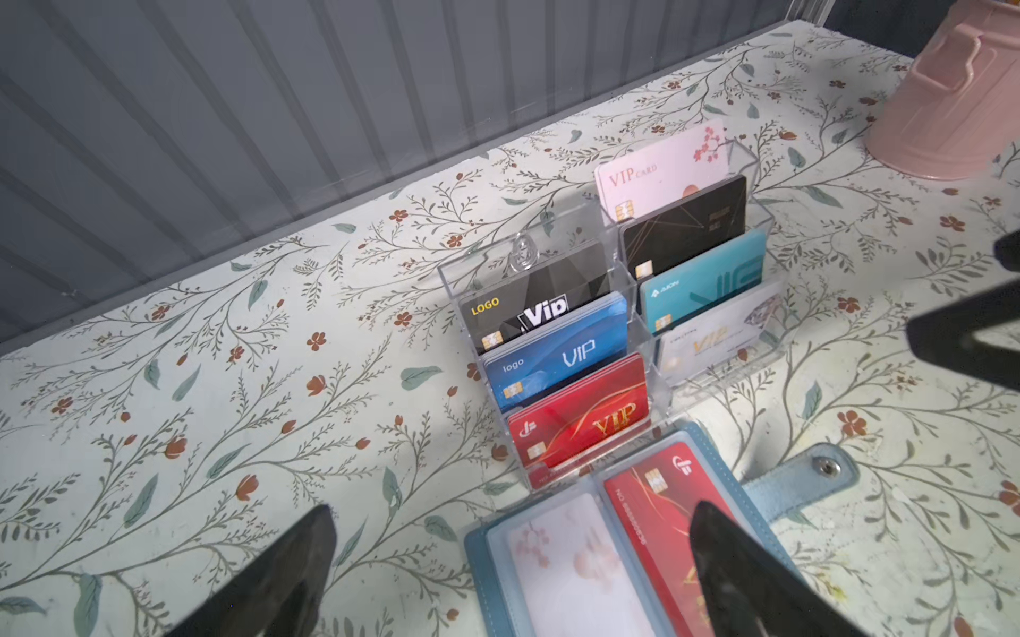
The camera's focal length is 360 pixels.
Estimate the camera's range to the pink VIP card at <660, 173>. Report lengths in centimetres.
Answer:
Approximately 21.5 centimetres
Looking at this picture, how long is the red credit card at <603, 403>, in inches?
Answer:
Approximately 3.4 inches
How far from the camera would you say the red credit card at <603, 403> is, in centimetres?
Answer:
Approximately 21.5 centimetres
